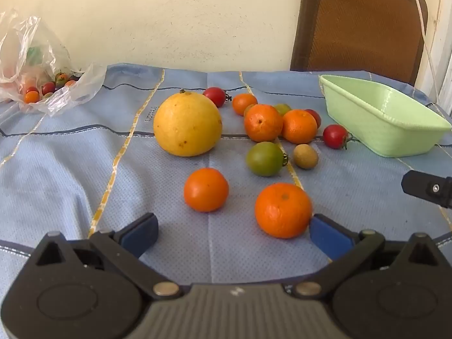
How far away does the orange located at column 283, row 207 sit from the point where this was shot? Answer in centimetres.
14.3 centimetres, roughly.
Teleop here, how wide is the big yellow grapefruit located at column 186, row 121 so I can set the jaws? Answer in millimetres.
Somewhere near 62 millimetres.
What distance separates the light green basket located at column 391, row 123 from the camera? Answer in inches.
It's about 8.5 inches away.
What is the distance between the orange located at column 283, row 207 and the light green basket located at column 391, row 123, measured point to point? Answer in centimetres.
It's about 16.8 centimetres.
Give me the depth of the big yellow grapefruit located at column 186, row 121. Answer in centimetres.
The camera is 19.5 centimetres from the big yellow grapefruit located at column 186, row 121.
